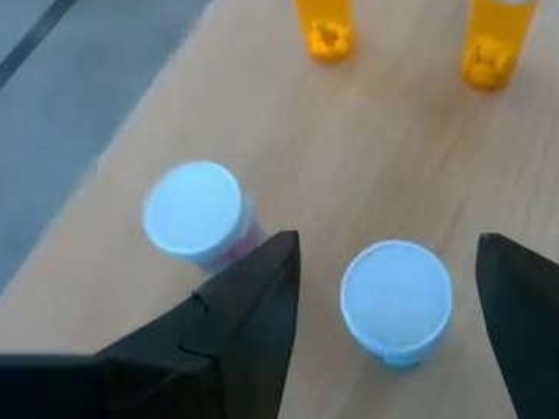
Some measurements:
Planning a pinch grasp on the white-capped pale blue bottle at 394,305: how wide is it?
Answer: approx. 0.026 metres
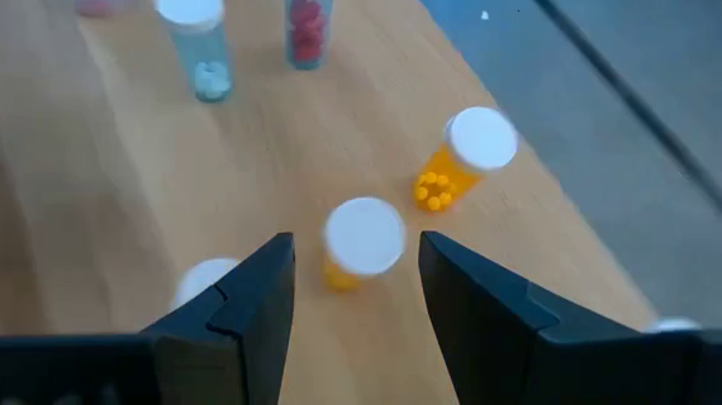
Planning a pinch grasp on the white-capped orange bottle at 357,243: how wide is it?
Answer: approx. 0.028 metres
